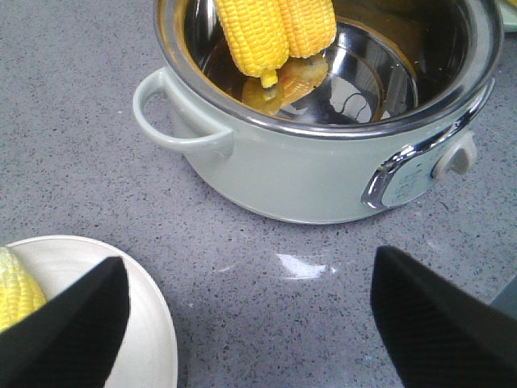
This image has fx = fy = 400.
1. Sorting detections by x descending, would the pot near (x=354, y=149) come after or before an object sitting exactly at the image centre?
before
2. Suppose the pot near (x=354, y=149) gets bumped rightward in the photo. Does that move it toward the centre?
no
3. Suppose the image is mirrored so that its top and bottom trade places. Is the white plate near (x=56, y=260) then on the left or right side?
left
